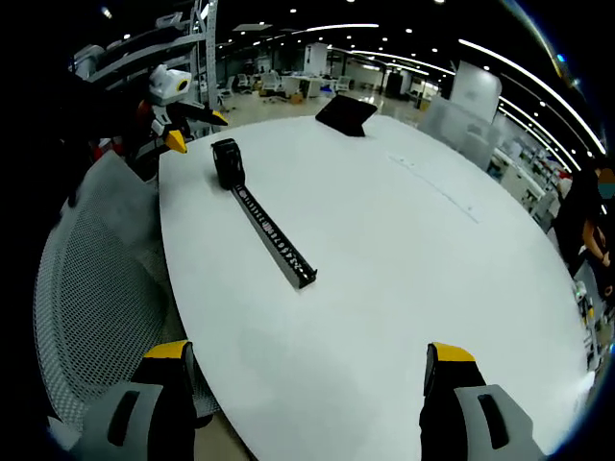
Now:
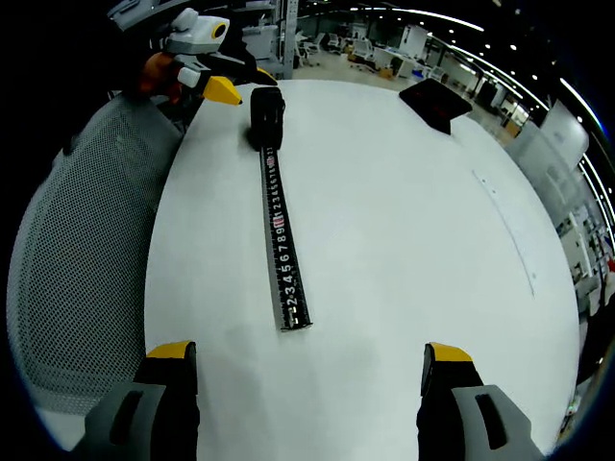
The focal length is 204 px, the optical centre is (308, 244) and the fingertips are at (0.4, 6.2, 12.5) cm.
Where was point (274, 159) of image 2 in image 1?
[245, 191]
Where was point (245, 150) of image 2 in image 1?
[218, 190]
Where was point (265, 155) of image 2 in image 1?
[237, 190]
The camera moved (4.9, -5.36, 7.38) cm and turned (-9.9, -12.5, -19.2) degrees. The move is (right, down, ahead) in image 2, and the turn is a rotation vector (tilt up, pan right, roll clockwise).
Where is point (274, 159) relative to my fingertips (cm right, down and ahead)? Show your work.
Match in image 1: (245, 191)
Lens distortion: small
With the camera's turn undone = (245, 191) rotated by (9.9, 12.5, 19.2) degrees = (315, 143)
Disparity in x = 315 - 274 = 41 px
Pixels from centre = 315 - 308 = 7 px
Depth = (focal length * move right - pixels from centre * move ahead) / disparity = (204 * 4.9 - 7 * 7.38) / 41 = (999.6 - 51.66) / 41 = 947.94 / 41 = 23.1 cm
Right of the camera ≈ -4.2 cm
Down from the camera ≈ -10.3 cm
From the fingertips = (right, down, depth) - fingertips = (-4.2, -10.3, 23.1) - (0.4, 6.2, 12.5) = (-4.6, -16.5, 10.6) cm
Would the fingertips close on that exact spot? no
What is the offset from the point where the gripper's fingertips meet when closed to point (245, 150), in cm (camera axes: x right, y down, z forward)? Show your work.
Match in image 1: (218, 190)
Lens distortion: large, but it has little effect on this depth
With the camera's turn undone = (218, 190) rotated by (9.9, 12.5, 19.2) degrees = (290, 135)
Disparity in x = 290 - 245 = 45 px
Pixels from centre = 290 - 308 = -18 px
Depth = (focal length * move right - pixels from centre * move ahead) / disparity = (204 * 4.9 - (-18) * 7.38) / 45 = (999.6 - (-132.84)) / 45 = 1132.44 / 45 = 25.2 cm
Right of the camera ≈ -8.8 cm
Down from the camera ≈ -13.2 cm
From the fingertips = (right, down, depth) - fingertips = (-8.8, -13.2, 25.2) - (0.4, 6.2, 12.5) = (-9.2, -19.4, 12.7) cm
Would the fingertips close on that exact spot? no
